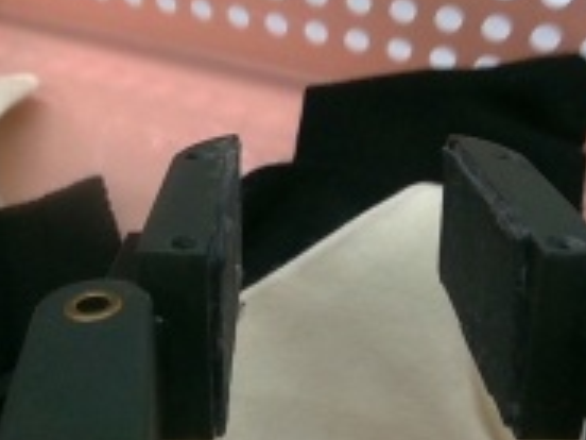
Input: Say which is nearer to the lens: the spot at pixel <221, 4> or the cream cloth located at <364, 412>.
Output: The cream cloth located at <364, 412>
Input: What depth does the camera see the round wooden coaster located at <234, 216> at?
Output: Not in view
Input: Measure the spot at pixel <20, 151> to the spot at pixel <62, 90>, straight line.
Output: About 30 mm
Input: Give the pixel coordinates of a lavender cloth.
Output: No lavender cloth in this image
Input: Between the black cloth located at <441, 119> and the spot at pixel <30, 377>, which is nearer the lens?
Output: The spot at pixel <30, 377>
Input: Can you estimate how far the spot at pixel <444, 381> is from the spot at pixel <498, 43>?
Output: About 119 mm
